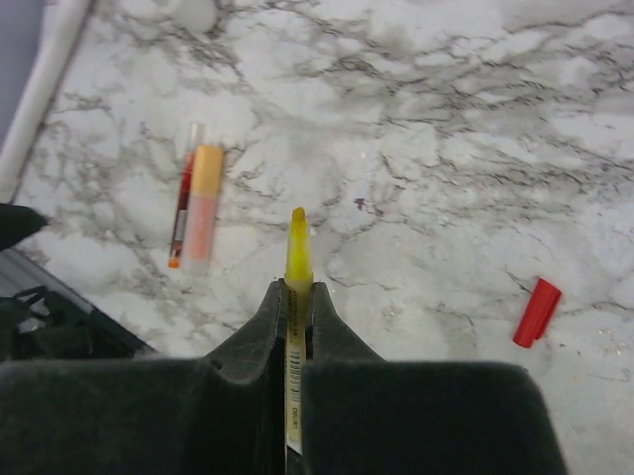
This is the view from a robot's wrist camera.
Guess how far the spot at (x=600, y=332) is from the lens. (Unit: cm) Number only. 21.7
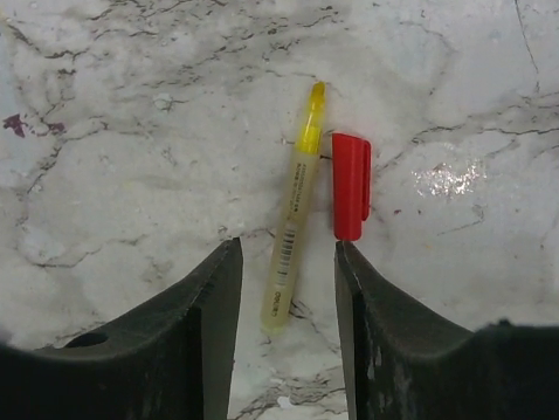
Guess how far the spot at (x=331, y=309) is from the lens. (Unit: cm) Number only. 20.0
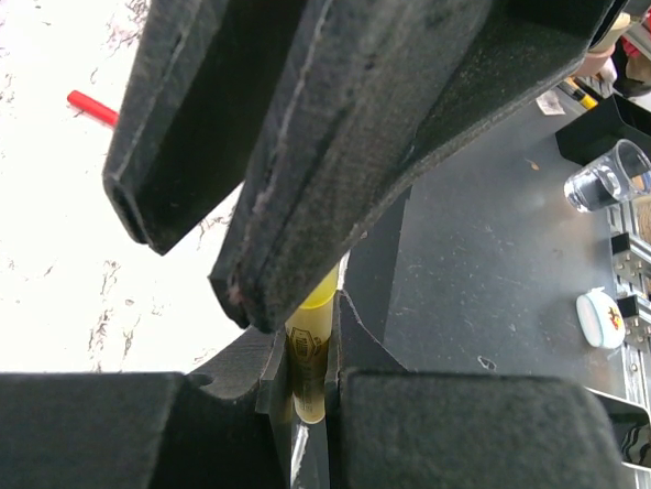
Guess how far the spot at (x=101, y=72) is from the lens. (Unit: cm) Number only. 37.2
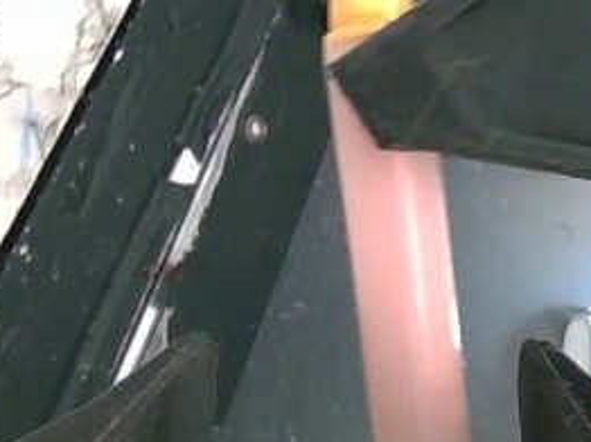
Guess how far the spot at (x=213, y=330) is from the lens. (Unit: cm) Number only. 39.5
